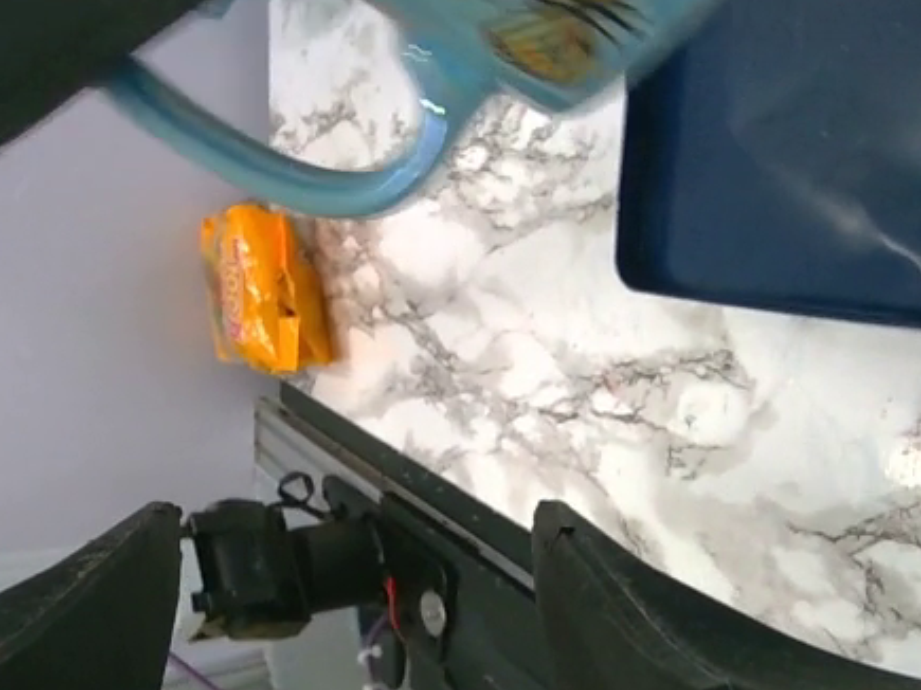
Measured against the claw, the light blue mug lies right.
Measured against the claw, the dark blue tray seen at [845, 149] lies right.
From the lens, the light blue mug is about 125 millimetres away.
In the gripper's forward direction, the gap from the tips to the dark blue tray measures 154 millimetres.
